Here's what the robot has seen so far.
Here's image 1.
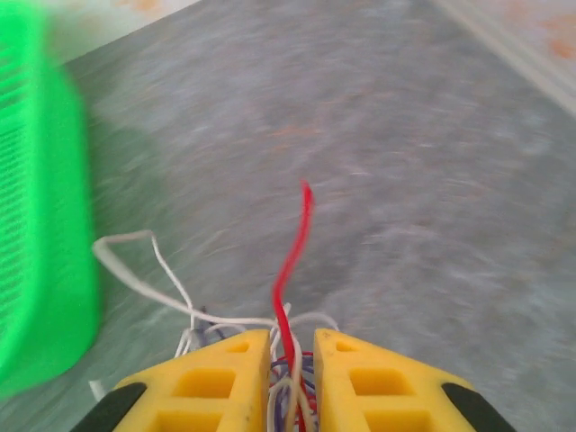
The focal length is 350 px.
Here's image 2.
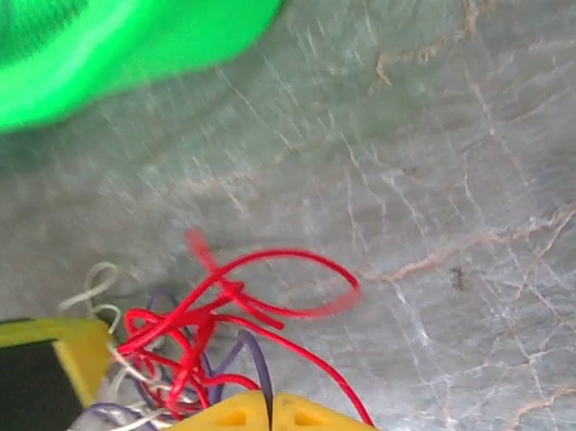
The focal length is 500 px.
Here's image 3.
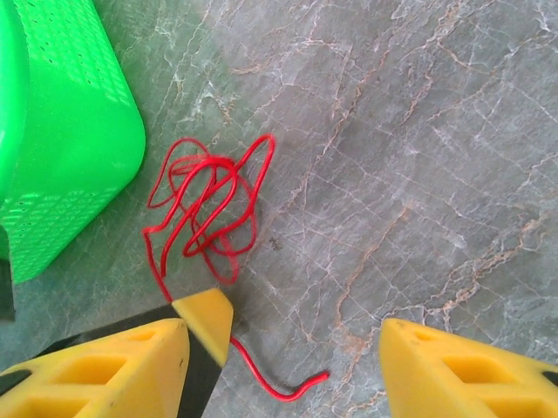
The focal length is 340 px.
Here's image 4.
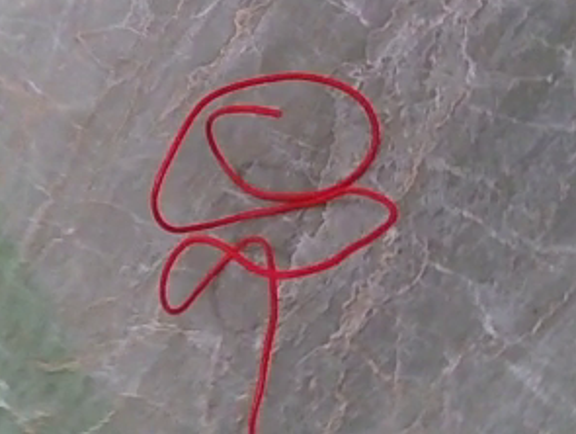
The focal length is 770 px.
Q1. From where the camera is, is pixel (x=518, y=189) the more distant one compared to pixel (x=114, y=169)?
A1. no

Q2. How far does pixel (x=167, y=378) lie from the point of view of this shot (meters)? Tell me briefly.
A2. Around 0.227 m.

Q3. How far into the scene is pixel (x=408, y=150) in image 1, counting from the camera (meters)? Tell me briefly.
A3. Depth: 0.287 m.

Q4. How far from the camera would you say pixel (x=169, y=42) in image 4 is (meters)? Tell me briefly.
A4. 0.263 m.

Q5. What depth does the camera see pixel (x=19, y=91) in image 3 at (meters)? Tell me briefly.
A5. Depth: 0.135 m.

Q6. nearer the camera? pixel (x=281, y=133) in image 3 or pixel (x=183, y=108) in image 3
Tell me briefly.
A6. Pixel (x=281, y=133) in image 3 is closer to the camera.

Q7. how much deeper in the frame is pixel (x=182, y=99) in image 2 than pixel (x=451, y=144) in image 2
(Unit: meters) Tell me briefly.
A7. 0.053 m farther.

